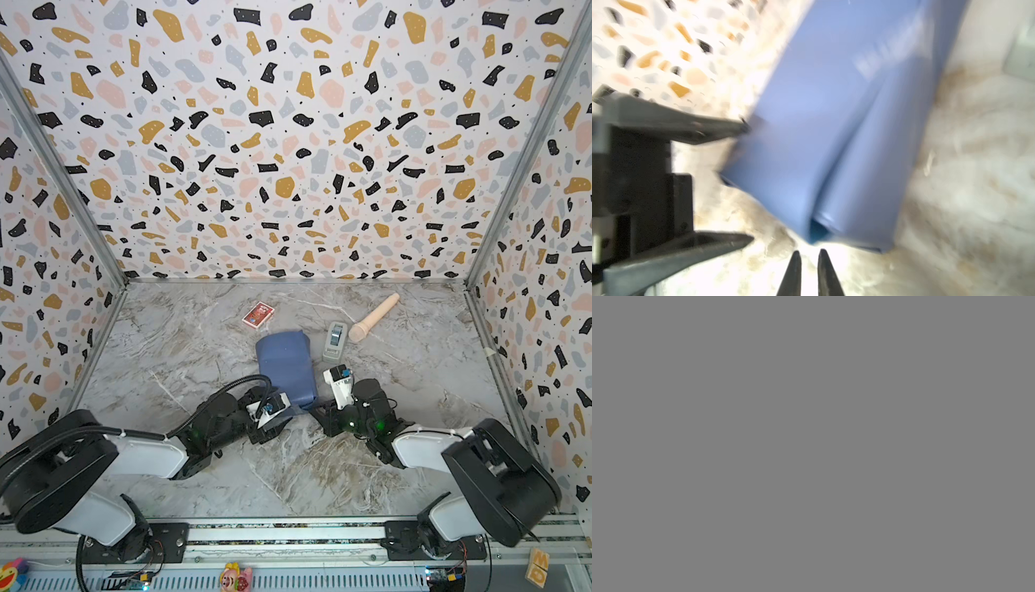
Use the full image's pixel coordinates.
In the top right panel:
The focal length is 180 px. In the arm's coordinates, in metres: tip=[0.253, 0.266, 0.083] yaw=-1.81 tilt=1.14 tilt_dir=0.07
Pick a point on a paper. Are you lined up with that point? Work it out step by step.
Paper: pixel (834, 123)
Where the gripper would land if lowered straight down: (852, 265)
Gap right in the image ≈ 0.031 m (measured in the arm's xy plane; from this camera angle, the point appears left of the landing spot)
Gap up in the image ≈ 0.059 m
Image right, in the arm's axes = (cos(yaw), sin(yaw)) = (cos(-1.81), sin(-1.81)) = (-0.237, -0.972)
Image up, in the arm's axes = (-sin(yaw), cos(yaw)) = (0.972, -0.237)
Move = gap right × image right + gap up × image up = 0.031 × (-0.237, -0.972) + 0.059 × (0.972, -0.237) = (0.050, -0.044) m
New position = tip + move = (0.253, 0.266) + (0.050, -0.044) = (0.303, 0.222) m
Length of the move = √(0.050² + (-0.044)²) = 0.067 m
Lined up (within 0.02 m)? 0.067 ≥ 0.02, so no
